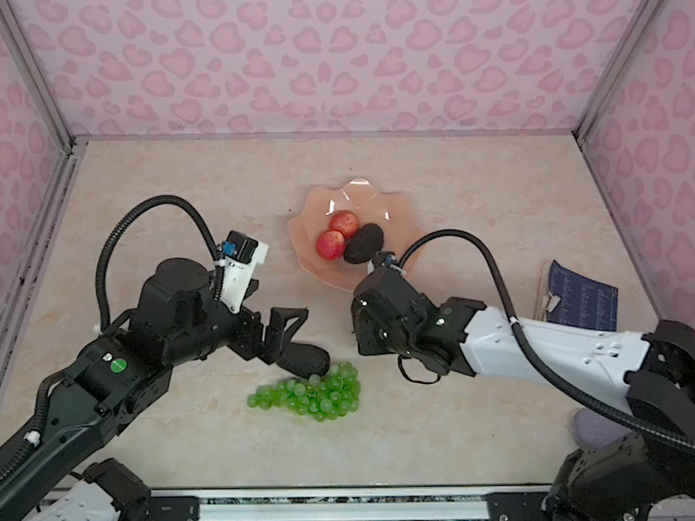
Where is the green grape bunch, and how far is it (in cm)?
(334, 392), 81.9 cm
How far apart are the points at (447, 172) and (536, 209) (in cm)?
19.3
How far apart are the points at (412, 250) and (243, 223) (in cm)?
40.4
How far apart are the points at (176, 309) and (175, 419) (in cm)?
37.6
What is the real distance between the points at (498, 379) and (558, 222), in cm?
36.7
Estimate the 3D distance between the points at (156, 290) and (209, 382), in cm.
39.9
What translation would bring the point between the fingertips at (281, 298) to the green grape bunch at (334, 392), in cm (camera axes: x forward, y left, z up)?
7.4, -7.8, -15.7
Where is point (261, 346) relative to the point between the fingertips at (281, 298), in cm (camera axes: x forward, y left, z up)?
-8.2, 2.3, -4.1
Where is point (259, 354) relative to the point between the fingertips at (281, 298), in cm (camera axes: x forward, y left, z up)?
-7.8, 2.5, -5.2
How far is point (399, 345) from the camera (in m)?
0.71
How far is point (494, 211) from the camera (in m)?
1.09
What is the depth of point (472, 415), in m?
0.85
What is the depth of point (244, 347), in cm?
65.5
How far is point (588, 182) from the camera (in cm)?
114.7
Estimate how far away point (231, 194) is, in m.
1.13
